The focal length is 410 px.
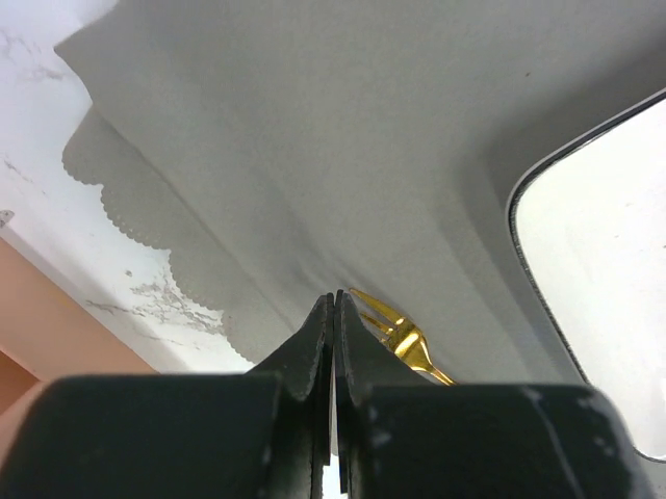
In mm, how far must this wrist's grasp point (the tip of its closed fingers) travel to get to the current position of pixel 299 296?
43

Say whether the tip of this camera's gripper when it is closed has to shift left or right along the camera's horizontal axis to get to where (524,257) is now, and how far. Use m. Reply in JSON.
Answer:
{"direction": "right", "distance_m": 0.068}

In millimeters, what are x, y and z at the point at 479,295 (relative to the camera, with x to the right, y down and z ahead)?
(61, 20, 178)

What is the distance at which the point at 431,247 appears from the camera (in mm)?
170

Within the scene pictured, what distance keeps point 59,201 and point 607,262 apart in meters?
0.234

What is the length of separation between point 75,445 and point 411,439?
25mm

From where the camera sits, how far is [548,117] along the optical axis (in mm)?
146

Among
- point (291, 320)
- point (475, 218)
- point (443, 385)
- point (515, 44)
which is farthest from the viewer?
point (291, 320)

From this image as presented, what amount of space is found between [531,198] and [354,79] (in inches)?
2.90

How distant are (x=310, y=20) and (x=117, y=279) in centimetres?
15.0

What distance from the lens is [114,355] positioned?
20.9cm

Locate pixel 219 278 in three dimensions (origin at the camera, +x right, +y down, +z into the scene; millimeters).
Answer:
(-55, 12, 187)

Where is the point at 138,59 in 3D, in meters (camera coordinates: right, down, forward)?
(-0.074, -0.071, 0.149)

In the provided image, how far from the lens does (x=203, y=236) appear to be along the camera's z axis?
180 millimetres

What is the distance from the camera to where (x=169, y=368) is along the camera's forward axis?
22.2 centimetres

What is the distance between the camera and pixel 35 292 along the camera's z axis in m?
0.194

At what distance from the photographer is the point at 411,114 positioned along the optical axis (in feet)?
0.489

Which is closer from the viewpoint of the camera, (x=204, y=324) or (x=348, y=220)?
(x=348, y=220)

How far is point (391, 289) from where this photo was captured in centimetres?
17.9

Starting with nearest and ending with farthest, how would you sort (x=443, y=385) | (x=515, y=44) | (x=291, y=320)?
(x=443, y=385), (x=515, y=44), (x=291, y=320)

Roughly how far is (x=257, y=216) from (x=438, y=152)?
0.078 meters

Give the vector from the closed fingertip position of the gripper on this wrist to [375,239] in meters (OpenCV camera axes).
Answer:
(0.017, -0.023, 0.021)

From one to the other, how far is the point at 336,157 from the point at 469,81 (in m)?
0.055

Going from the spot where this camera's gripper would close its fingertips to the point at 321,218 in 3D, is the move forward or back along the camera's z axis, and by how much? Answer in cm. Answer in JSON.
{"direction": "forward", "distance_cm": 2.0}

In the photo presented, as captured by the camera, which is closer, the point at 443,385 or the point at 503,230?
the point at 443,385

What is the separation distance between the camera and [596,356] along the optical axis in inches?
6.48

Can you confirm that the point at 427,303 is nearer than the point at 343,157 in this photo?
No
